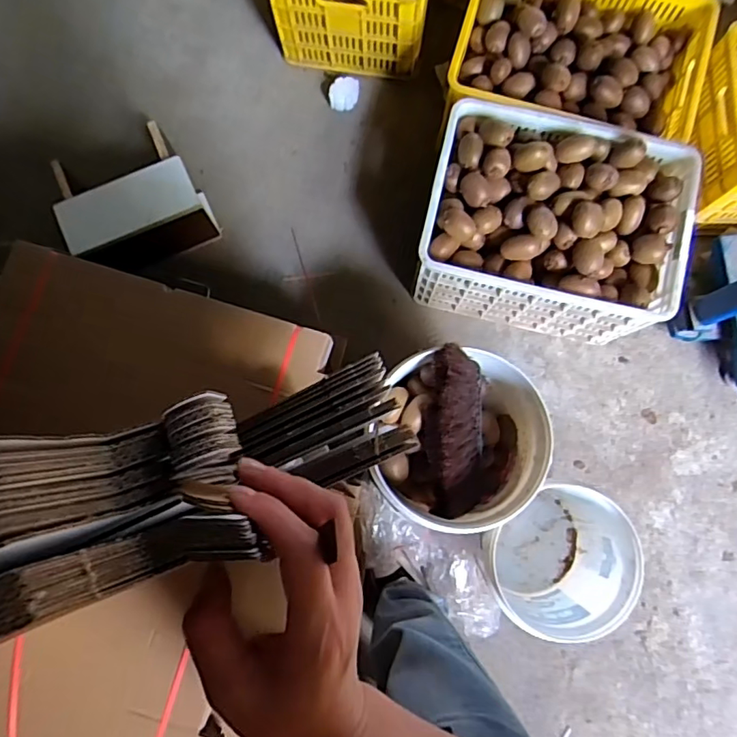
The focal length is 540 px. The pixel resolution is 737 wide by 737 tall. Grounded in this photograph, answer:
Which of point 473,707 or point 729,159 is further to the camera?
point 729,159

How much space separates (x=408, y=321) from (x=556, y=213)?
38.0 centimetres

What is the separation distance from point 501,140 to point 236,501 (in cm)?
93.3

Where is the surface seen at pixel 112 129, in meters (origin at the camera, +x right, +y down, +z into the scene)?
(-0.597, -0.559, 1.272)

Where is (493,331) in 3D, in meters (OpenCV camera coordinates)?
(0.278, -0.081, 1.215)

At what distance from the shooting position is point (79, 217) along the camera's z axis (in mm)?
1050

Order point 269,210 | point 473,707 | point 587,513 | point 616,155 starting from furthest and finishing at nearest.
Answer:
1. point 269,210
2. point 587,513
3. point 616,155
4. point 473,707

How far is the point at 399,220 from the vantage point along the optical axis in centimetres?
124.8

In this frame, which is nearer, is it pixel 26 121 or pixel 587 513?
pixel 587 513

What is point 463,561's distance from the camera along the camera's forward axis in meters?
1.023

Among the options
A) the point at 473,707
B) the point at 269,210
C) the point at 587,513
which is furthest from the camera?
the point at 269,210

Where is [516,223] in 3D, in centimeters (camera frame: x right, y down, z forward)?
(26.9, -26.3, 98.6)

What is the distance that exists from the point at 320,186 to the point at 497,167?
430 mm

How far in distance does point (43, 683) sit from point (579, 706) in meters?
1.008

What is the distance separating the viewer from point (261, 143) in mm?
1255

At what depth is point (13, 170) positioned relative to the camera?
1.256 m

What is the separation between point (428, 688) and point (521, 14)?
46.03 inches

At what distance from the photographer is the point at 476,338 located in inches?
48.16

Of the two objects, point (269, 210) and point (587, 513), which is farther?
point (269, 210)

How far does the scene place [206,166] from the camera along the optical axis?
4.075ft

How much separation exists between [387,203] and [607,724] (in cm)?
120.7

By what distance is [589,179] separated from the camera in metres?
0.975

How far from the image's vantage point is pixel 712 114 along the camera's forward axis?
41.57 inches
